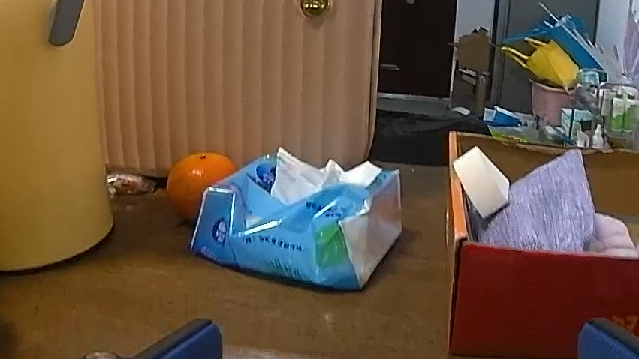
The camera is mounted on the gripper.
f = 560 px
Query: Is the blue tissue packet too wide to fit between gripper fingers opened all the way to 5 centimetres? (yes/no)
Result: yes
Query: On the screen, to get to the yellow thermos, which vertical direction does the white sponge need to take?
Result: up
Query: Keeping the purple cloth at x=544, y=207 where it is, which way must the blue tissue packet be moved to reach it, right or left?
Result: right
